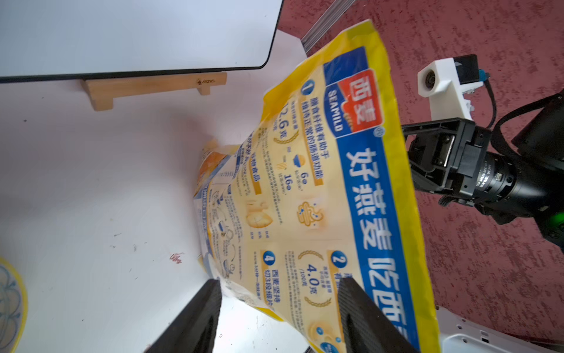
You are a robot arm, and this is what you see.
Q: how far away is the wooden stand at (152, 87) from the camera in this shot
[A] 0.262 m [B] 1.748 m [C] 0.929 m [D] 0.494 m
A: A
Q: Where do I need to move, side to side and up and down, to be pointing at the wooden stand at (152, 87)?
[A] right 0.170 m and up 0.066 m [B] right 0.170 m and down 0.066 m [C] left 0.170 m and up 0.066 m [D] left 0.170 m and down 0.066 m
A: C
